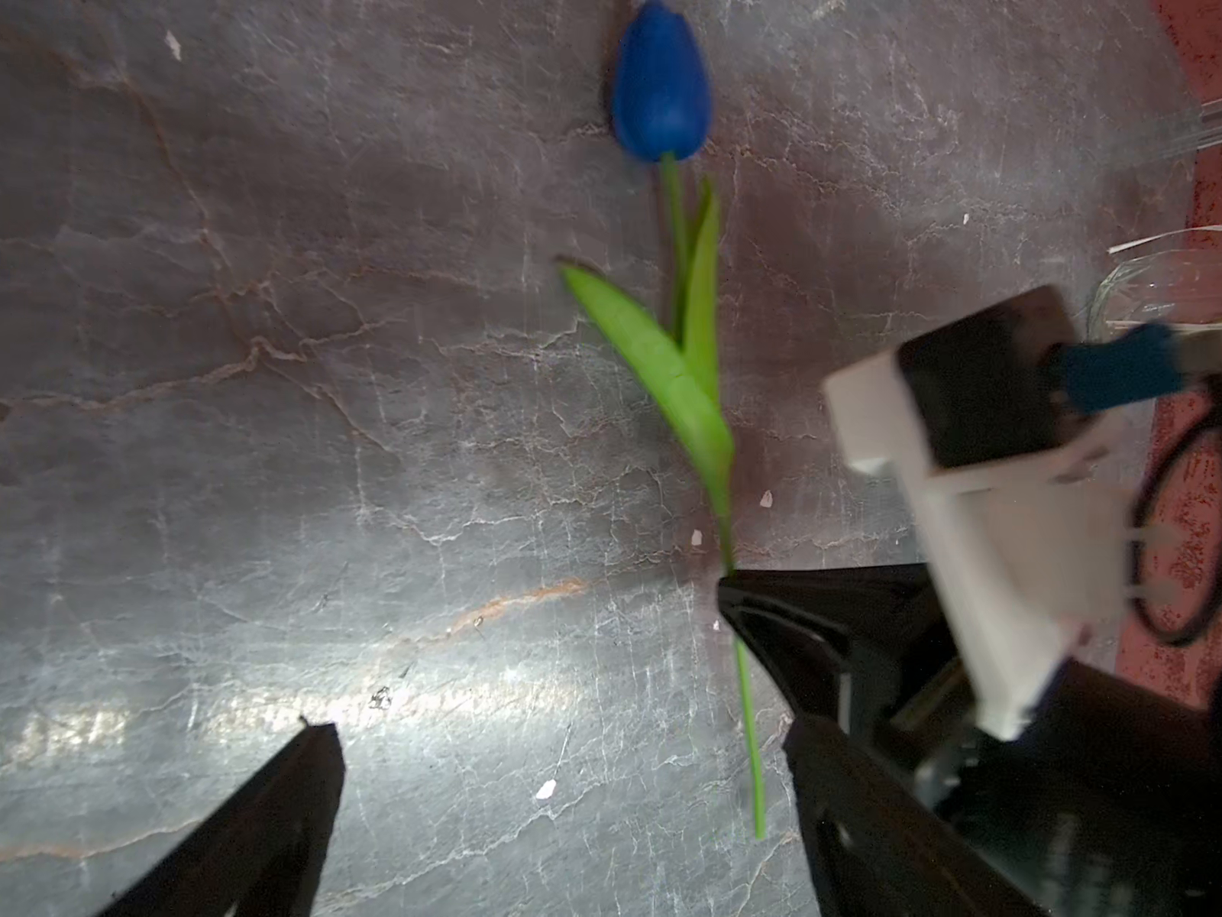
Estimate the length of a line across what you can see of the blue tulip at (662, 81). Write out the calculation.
Physical span ≈ 3.3 cm
Edges: (614, 81), (707, 81)
Apparent span = 707 - 614 = 93 px
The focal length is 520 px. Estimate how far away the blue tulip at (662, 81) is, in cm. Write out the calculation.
Depth = focal length × physical span / apparent span = 520 × 3.3 / 93 = 18.5 cm
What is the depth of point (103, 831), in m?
0.136
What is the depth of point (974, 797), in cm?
13.0
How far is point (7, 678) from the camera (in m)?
0.125
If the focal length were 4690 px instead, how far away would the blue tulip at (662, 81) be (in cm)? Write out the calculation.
Depth = focal length × physical span / apparent span = 4690 × 3.3 / 93 = 166.4 cm
